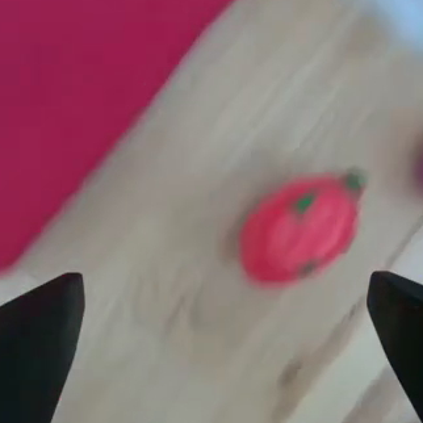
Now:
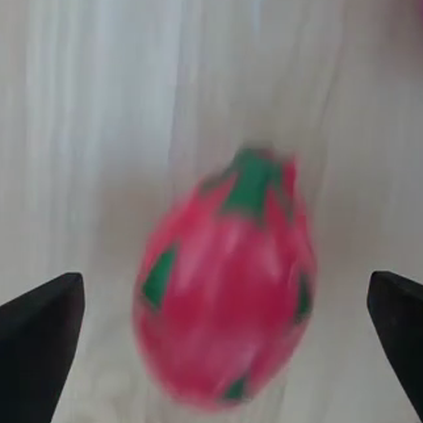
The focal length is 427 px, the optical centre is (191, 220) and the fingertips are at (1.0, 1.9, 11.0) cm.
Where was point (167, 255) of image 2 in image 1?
[312, 199]
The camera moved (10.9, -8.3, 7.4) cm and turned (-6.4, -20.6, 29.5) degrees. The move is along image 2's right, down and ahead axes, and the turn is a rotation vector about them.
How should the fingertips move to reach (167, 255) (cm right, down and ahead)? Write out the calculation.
In image 1: (312, 199)
Lens distortion: small
Corrected for the turn = (312, 199) rotated by (6.4, 20.6, -29.5) degrees = (455, 31)
Parallax in x = 455 - 167 = 288 px
Pixels from centre = 455 - 191 = 264 px
Depth = (focal length * move right - pixels from centre * move ahead) / parallax = (427 * 10.9 - 264 * 7.4) / 288 = (4654.3 - 1953.6) / 288 = 2700.7 / 288 = 9.4 cm
Right of the camera = (x - centre x) * depth / focal length = (167 - 191) * 9.4 / 427 = -0.5 cm
Down from the camera = (y - centre y) * depth / focal length = (255 - 220) * 9.4 / 427 = 0.8 cm
From the fingertips = (right, down, depth) - fingertips = (-0.5, 0.8, 9.4) - (1.0, 1.9, 11.0) = (-1.5, -1.1, -1.6) cm
Between the fingers? maybe
